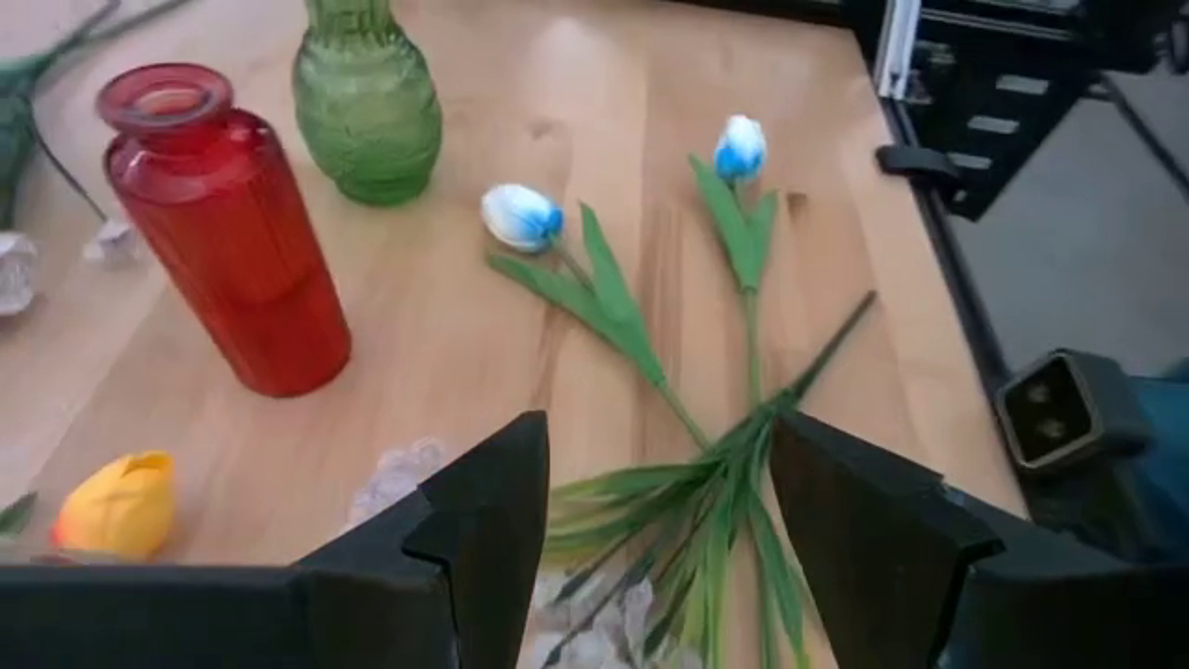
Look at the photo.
**Give me a length estimate for the red vase at pixel (195, 166).**
5.3 inches

**What gripper opening do I need for the red vase at pixel (195, 166)?**
2.0 inches

**How far apart, point to point, are the leaf at pixel (716, 192) and the red vase at pixel (195, 166)?**
10.5 inches

